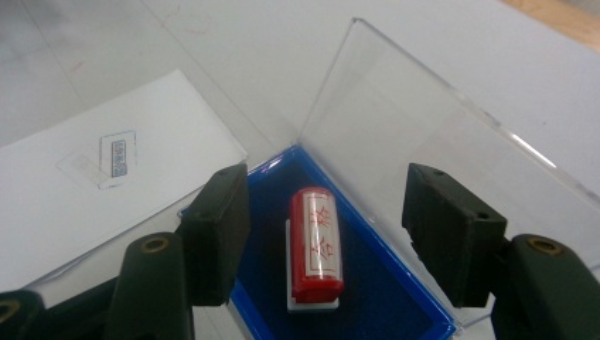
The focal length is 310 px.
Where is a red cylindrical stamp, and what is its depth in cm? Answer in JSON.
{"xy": [317, 284], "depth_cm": 12.5}
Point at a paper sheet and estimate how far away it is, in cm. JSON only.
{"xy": [96, 173], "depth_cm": 20.0}
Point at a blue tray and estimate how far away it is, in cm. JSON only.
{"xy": [388, 309], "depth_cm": 15.1}
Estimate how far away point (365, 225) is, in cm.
17.1
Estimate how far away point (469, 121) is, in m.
0.237
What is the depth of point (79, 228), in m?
0.180
